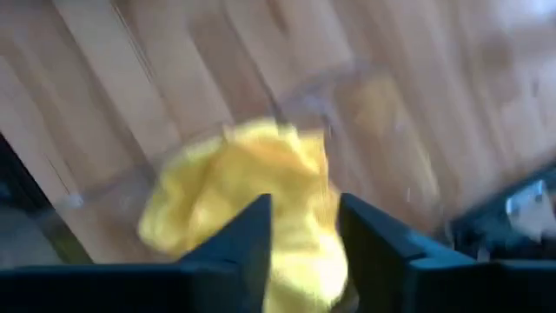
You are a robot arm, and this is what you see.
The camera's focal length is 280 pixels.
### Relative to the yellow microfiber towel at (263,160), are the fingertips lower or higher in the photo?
lower

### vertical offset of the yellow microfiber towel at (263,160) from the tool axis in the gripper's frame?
down: 27 mm

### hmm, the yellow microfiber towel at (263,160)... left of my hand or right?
left

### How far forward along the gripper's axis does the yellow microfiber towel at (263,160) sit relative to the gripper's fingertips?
117 mm

